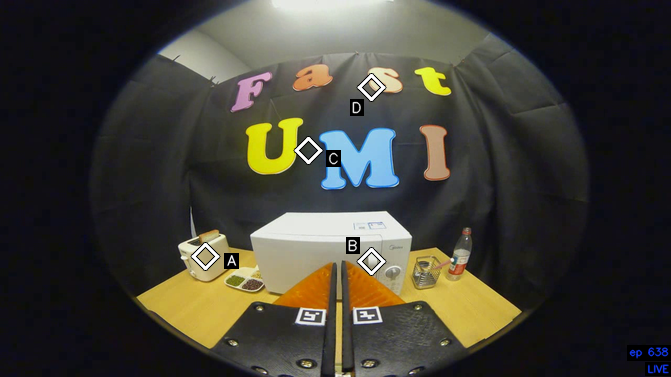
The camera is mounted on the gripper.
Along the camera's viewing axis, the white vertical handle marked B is 350 millimeters out.
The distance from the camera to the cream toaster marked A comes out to 421 millimeters.
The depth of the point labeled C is 755 millimeters.
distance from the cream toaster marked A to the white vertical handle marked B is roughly 549 millimeters
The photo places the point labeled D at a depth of 700 millimeters.
